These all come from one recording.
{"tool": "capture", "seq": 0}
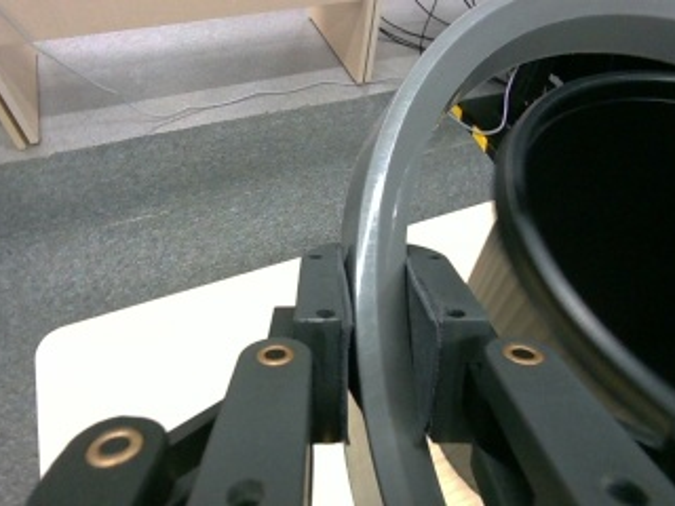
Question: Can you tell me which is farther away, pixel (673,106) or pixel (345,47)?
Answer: pixel (345,47)

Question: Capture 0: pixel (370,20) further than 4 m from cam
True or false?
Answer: false

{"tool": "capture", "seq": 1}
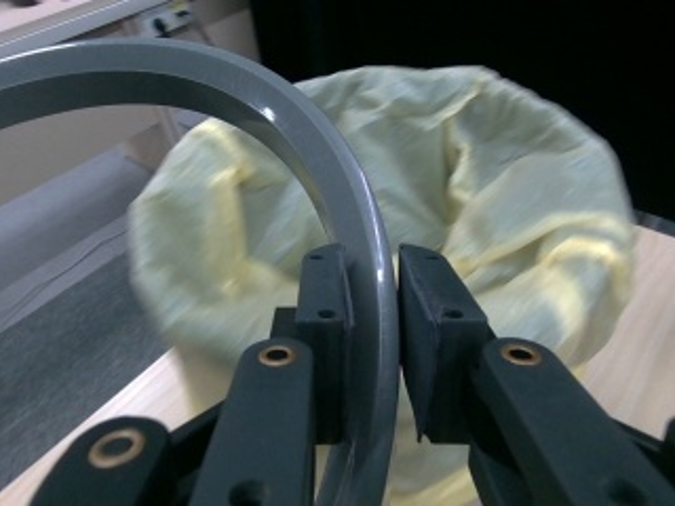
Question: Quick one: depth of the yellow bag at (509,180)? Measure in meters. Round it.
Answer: about 0.3 m

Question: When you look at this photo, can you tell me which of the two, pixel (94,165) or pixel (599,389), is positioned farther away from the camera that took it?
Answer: pixel (94,165)

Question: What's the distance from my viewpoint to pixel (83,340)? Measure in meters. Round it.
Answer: about 1.4 m

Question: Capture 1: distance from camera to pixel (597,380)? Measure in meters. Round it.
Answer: about 0.4 m

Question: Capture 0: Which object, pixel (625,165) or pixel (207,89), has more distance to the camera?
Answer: pixel (207,89)

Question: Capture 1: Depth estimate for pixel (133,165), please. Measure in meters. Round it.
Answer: about 2.1 m

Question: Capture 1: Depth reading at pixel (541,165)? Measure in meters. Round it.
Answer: about 0.3 m

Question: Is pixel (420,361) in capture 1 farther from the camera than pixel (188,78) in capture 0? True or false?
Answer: false

